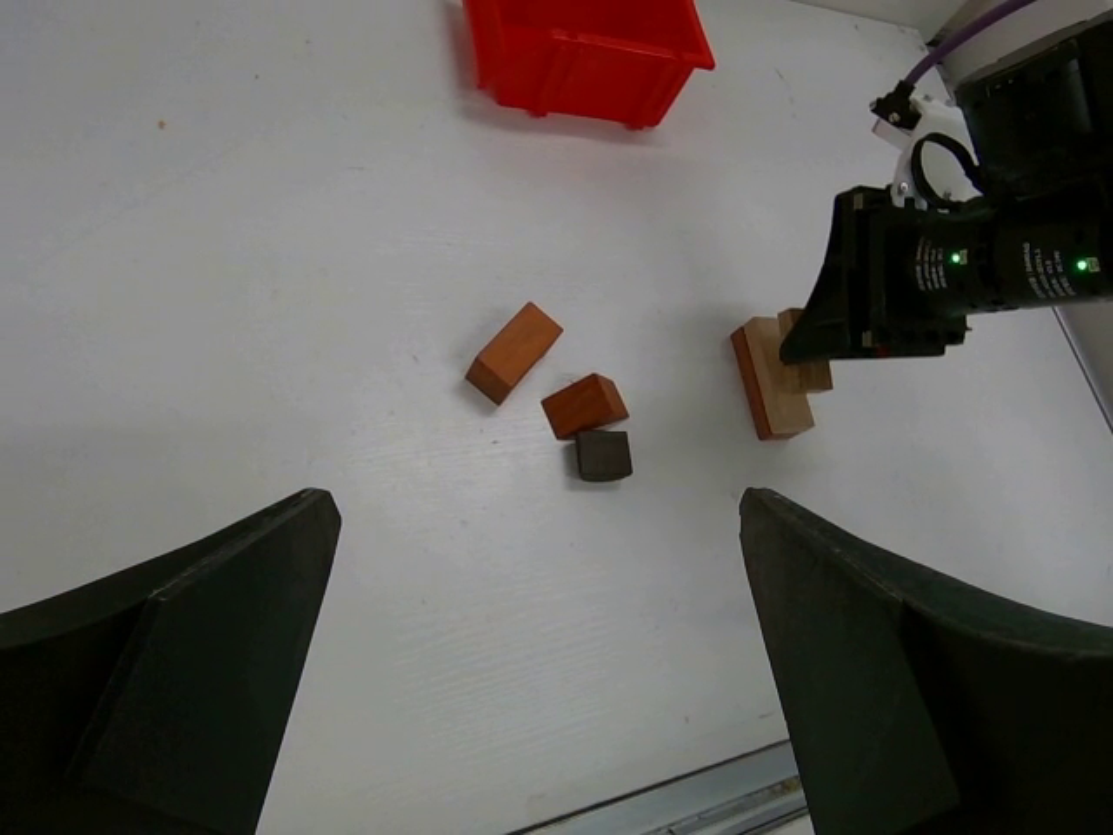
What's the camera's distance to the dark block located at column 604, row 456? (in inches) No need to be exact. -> About 17 inches from the camera.
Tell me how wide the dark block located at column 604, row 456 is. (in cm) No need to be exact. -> Around 4 centimeters across.
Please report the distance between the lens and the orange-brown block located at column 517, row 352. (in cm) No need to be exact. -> It's about 42 centimeters away.
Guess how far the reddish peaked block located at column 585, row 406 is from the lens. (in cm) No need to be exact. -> Approximately 44 centimeters.
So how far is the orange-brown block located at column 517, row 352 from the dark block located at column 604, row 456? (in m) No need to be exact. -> Around 0.09 meters, point to point.
